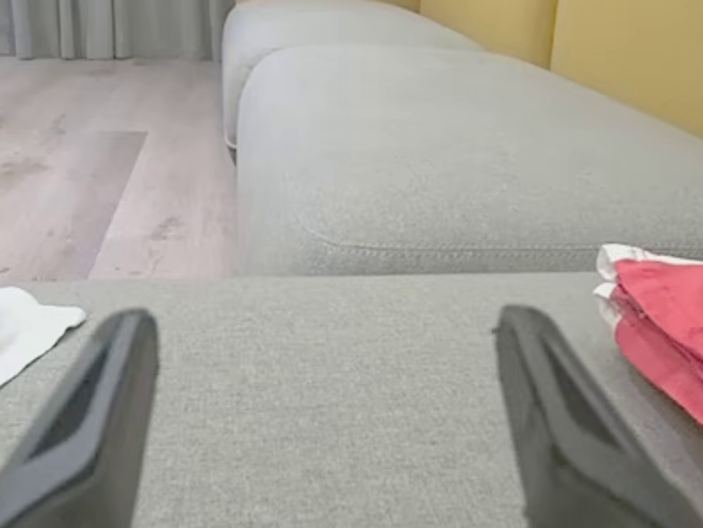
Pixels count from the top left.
<question>which of the point at (586,464) and the point at (341,128) does the camera see from farther away
Answer in JSON.</question>
<answer>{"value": "point at (341,128)"}</answer>
<question>What's the camera's distance to the point at (306,173) in cm? Answer in JSON.</question>
<answer>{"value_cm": 86.2}</answer>
<question>Is the point at (165,500) located more distant from the camera compared to the point at (304,393)? Answer in JSON.</question>
<answer>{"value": false}</answer>
<question>I need to know: is the point at (327,237) nearer the camera than the point at (103,100) is? Answer in JSON.</question>
<answer>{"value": true}</answer>
